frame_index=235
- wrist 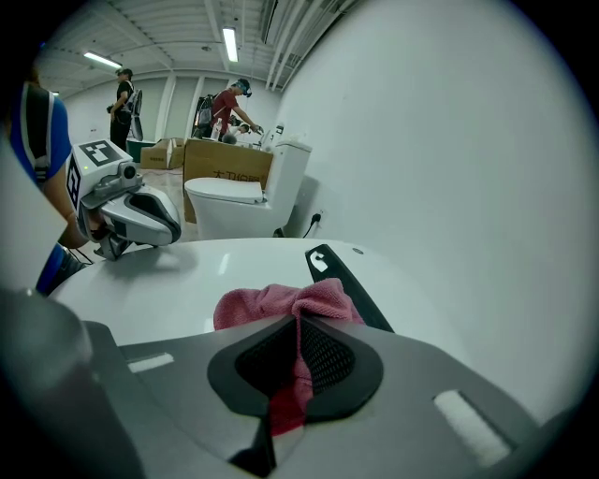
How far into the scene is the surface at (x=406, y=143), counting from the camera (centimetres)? 28.7 cm
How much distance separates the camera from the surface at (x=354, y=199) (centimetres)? 47.3 cm
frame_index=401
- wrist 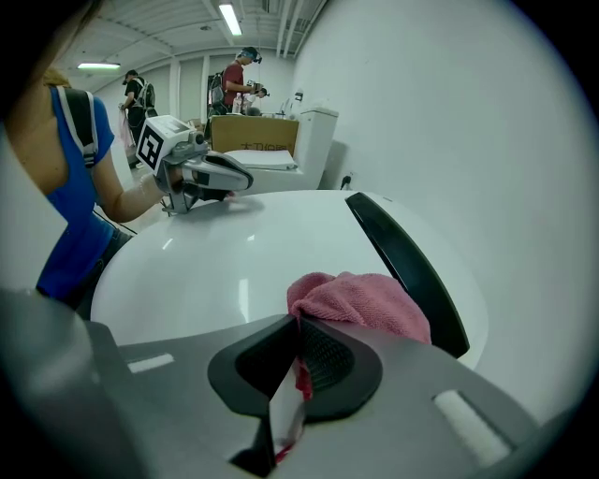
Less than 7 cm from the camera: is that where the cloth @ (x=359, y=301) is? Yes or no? No
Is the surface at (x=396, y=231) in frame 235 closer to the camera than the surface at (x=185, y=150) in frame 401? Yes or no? No
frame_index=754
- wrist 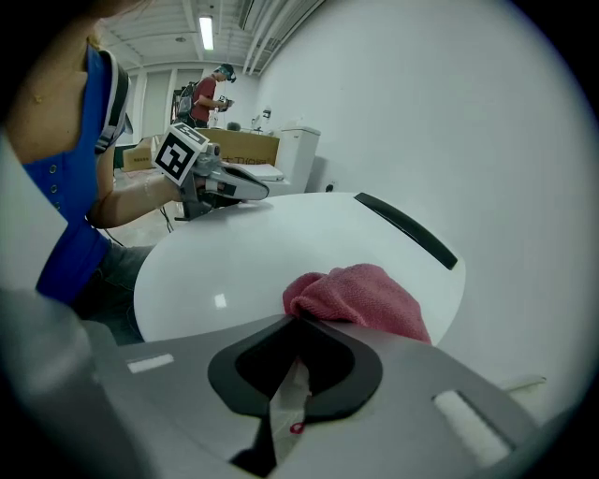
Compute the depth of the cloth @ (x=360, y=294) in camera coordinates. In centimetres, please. 10.0 cm
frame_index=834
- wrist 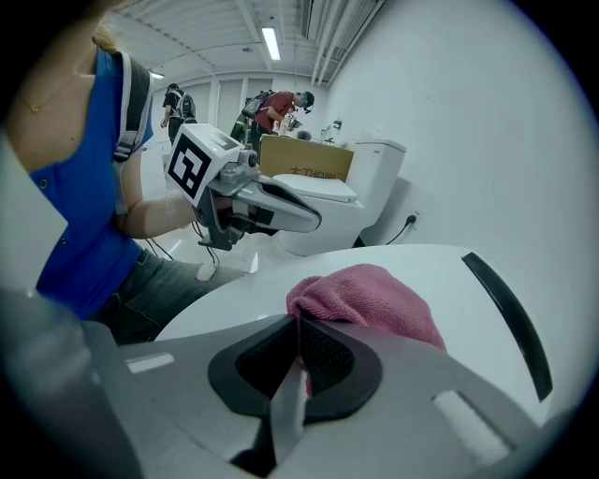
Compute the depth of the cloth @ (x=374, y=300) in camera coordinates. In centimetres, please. 9.2 cm
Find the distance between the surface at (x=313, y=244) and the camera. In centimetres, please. 81.9 cm
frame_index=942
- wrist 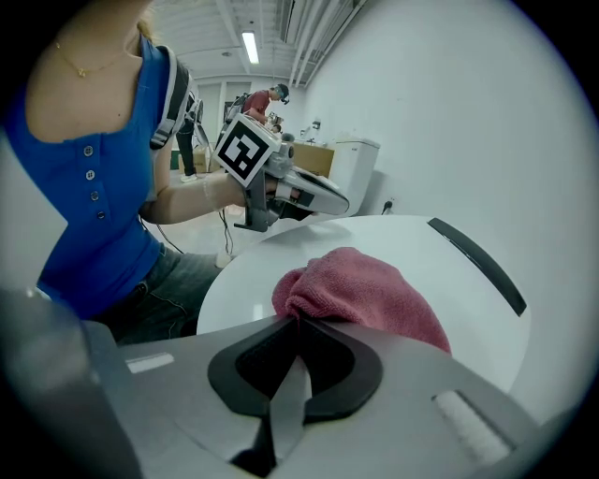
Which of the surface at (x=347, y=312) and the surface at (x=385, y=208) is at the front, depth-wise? The surface at (x=347, y=312)
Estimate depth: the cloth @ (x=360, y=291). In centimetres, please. 9.6 cm
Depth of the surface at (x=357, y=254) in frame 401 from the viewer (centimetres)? 17.9 cm
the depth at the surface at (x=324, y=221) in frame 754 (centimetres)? 25.8 cm
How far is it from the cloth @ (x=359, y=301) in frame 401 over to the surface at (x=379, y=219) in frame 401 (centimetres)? 16.3 cm
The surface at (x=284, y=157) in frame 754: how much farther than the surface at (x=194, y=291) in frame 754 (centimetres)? 73.0 cm
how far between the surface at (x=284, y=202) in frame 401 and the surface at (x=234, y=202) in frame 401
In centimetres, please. 10.0 cm
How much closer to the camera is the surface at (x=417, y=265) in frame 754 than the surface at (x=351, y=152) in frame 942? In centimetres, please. 49.7 cm
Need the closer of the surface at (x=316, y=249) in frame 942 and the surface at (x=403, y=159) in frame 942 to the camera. The surface at (x=316, y=249) in frame 942
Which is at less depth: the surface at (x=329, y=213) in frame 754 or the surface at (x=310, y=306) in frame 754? The surface at (x=310, y=306) in frame 754
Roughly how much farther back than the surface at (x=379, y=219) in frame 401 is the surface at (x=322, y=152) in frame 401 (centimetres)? 43.7 cm
